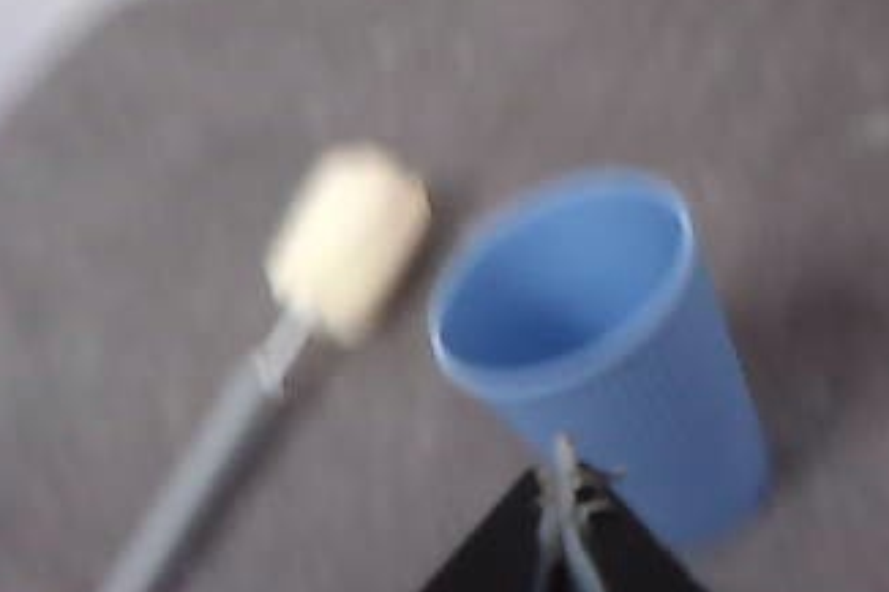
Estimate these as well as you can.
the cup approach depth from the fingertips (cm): 25.7
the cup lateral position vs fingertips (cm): right by 0.7
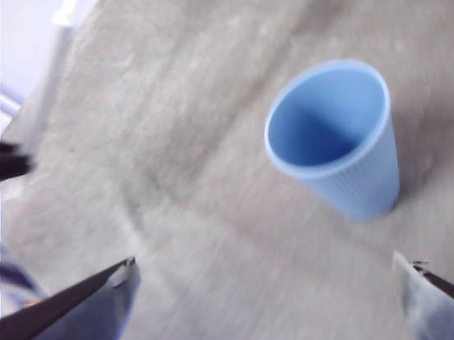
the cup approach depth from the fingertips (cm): 18.0
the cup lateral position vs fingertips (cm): right by 4.9
